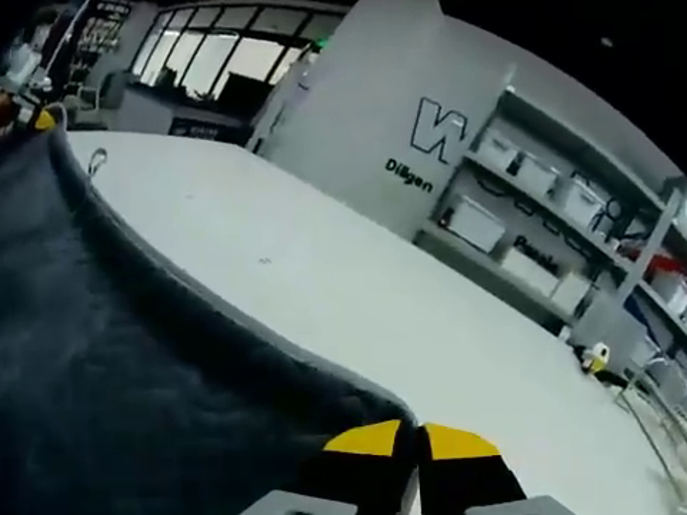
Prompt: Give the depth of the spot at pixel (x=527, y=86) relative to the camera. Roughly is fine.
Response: 198 cm.

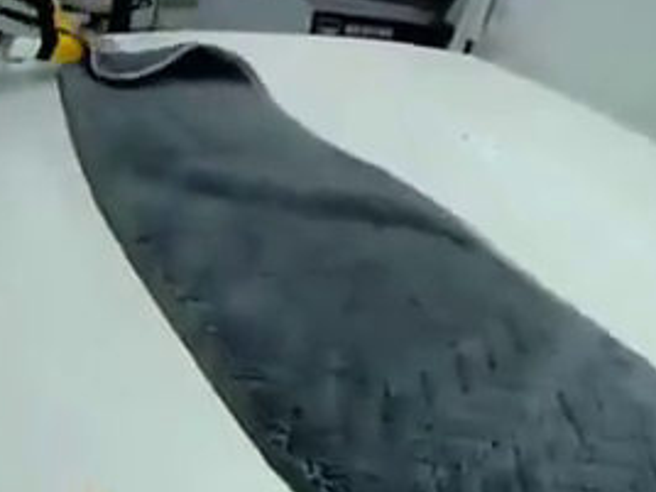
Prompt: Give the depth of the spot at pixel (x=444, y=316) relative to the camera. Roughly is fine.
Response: 23 cm.

